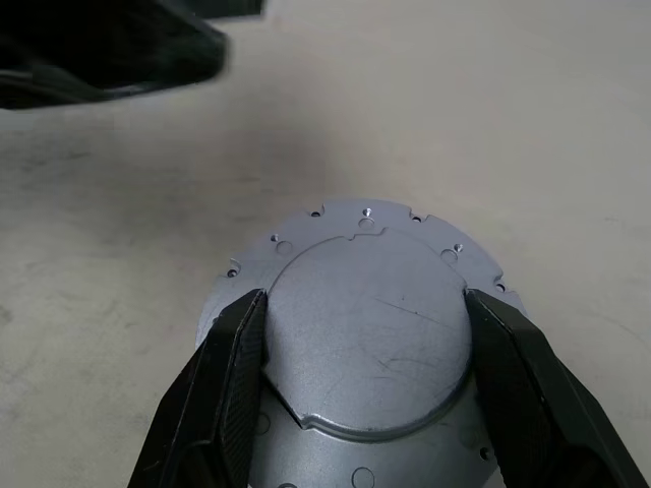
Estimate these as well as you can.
Input: Depth to the lid at (x=371, y=325), please. (in centimeters)
Output: 9.8
Input: Assess if the spot at (x=255, y=435) is at a larger distance from the camera than the spot at (x=649, y=338). True or false?
Output: False.
Input: How far is the lid at (x=371, y=325) from the spot at (x=331, y=168) in centimeters?
Output: 8.4
Input: What's the front-to-back distance from the spot at (x=283, y=385) to the spot at (x=176, y=300), relative to the camera in centimeters?
Output: 4.1
Input: Can you tell how far the spot at (x=417, y=405) is from the camera in centimeters?
Output: 8.7
Input: Compute the depth of the spot at (x=412, y=443) in camera coordinates. (in centimeters)
Output: 8.4
Input: Find the distance between the spot at (x=331, y=168) and the camera. (in centimeters)
Output: 16.5
